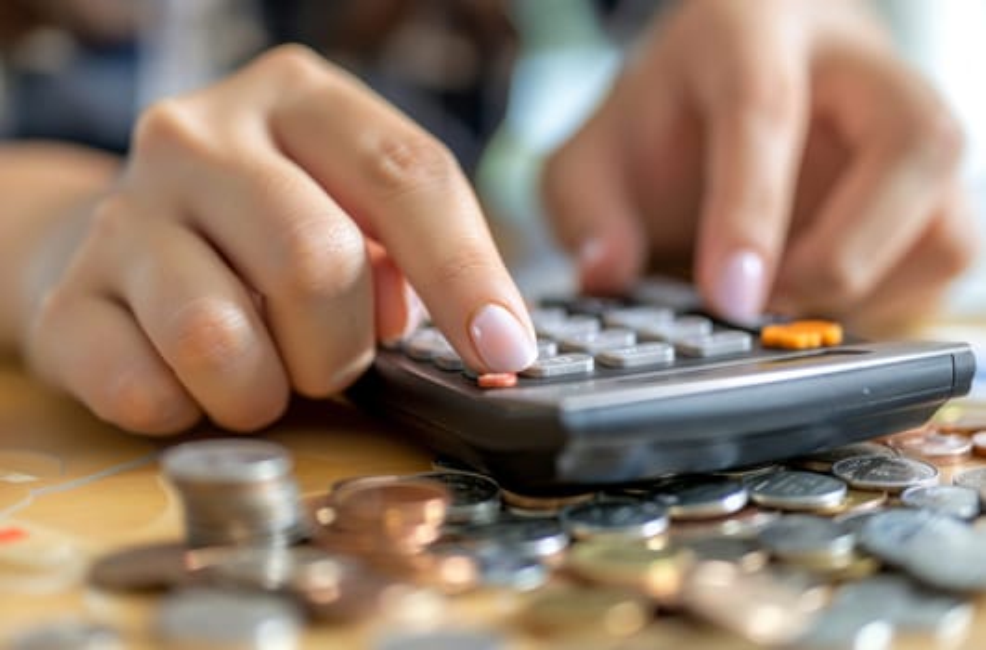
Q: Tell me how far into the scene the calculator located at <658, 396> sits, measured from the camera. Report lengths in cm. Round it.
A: Approximately 34 centimetres.
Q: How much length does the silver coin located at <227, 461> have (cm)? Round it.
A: Approximately 2 centimetres.
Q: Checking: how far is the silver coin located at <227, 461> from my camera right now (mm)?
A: Approximately 321 millimetres.
